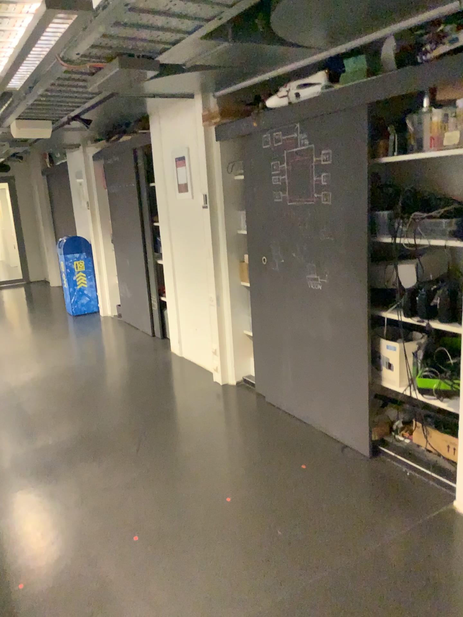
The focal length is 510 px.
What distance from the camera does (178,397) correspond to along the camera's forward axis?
395 centimetres

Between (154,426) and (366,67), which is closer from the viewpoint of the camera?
(366,67)

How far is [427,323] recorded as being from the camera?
257cm

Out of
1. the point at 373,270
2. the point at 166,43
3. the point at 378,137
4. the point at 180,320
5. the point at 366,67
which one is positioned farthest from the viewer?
the point at 180,320

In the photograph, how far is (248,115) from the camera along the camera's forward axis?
3.53m

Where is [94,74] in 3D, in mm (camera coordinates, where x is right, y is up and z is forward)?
(-629, 1047, 2359)

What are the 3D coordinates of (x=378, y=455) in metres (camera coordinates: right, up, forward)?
(0.84, -0.87, 2.89)

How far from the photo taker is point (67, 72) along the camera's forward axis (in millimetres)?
2311

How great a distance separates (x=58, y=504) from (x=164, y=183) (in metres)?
2.94

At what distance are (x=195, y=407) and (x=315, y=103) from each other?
2.21m

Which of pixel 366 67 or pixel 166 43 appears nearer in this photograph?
pixel 166 43

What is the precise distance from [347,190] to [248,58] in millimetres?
840

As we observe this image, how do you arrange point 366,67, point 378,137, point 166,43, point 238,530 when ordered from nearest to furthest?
point 166,43, point 238,530, point 366,67, point 378,137

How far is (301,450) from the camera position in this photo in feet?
9.90

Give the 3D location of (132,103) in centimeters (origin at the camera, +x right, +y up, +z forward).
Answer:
(-76, 153, 395)

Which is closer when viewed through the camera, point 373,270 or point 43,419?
point 373,270

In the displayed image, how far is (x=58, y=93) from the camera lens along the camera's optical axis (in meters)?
2.86

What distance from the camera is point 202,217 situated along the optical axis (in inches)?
156

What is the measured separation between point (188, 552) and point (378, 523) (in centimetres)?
86

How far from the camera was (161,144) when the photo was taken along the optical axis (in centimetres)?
460

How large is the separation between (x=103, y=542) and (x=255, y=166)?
93.3 inches

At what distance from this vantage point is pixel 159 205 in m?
4.87

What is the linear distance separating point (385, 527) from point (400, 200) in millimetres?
1710
